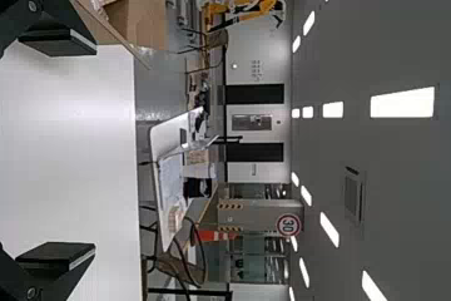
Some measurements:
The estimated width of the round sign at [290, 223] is 0.42 m.
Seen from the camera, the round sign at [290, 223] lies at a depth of 5.02 m.
